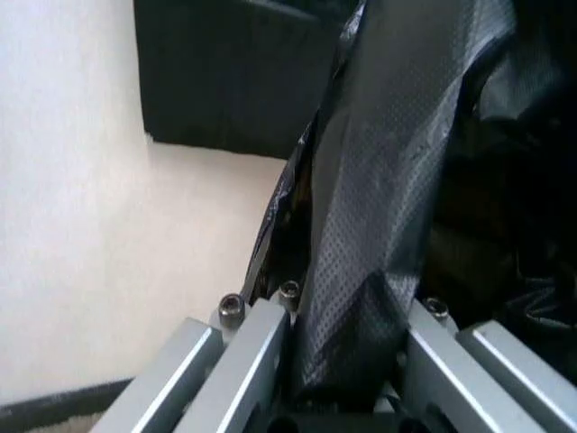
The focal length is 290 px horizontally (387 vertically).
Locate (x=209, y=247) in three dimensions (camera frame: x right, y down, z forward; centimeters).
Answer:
(-11.6, 3.1, 43.3)

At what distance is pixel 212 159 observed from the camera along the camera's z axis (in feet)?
1.216

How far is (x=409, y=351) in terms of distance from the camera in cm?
7.7

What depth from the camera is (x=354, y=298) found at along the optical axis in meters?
0.075

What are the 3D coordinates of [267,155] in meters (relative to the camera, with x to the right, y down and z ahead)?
(-0.024, -0.057, 0.345)

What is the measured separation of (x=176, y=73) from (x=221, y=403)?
281 mm

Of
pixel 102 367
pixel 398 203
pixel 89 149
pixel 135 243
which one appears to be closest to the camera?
pixel 398 203

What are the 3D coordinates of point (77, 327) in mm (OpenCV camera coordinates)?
(-306, 117, 417)

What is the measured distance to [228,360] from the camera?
2.76 inches

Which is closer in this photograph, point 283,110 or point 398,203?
point 398,203

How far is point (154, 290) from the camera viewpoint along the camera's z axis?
0.435 meters

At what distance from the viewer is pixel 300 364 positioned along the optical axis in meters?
0.080

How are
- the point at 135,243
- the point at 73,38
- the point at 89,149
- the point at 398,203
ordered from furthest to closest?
the point at 135,243, the point at 89,149, the point at 73,38, the point at 398,203

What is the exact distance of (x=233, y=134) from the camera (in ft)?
1.066

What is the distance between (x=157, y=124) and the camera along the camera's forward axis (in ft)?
1.006

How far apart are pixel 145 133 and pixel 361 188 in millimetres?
297

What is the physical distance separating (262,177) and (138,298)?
0.757ft

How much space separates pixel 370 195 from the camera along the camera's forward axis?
0.253ft

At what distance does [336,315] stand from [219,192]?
1.114ft

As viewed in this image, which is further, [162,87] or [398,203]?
[162,87]

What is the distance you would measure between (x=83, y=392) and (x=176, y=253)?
258 millimetres

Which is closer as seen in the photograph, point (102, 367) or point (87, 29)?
point (87, 29)

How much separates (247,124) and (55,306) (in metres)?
0.326
